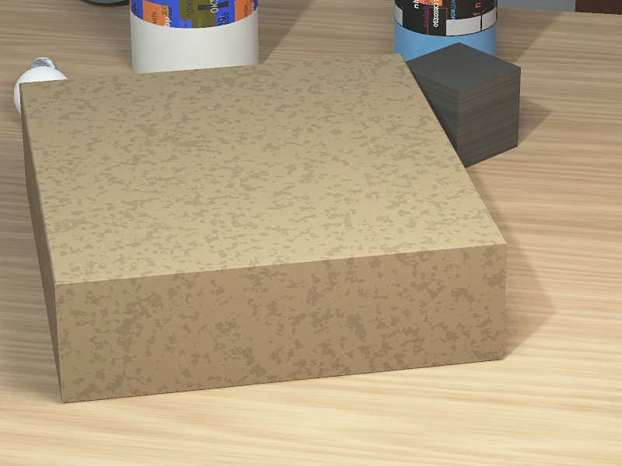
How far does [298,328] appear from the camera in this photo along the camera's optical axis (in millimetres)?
1030

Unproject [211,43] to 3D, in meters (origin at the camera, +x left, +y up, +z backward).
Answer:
(0.058, 0.110, -1.320)

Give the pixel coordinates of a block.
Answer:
(471, 99)

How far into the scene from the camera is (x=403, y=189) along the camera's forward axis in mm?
1076

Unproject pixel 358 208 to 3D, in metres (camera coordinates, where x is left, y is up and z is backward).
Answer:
(-0.022, 0.011, -1.059)

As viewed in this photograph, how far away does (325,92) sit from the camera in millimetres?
1177

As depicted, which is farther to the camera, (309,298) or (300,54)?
(300,54)

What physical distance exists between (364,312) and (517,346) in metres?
0.08

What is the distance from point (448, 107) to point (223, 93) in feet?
0.42

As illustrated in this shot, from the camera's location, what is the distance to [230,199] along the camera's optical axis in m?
1.07

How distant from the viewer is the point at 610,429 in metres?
1.00

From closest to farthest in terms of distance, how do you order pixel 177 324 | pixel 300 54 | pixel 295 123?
pixel 177 324, pixel 295 123, pixel 300 54

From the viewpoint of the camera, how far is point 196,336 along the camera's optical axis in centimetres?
102.2

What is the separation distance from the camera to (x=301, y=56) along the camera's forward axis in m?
1.38

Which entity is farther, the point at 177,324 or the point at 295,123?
the point at 295,123

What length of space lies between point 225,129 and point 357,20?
0.31 meters

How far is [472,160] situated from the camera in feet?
4.07

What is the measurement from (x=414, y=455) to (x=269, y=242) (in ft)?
0.39
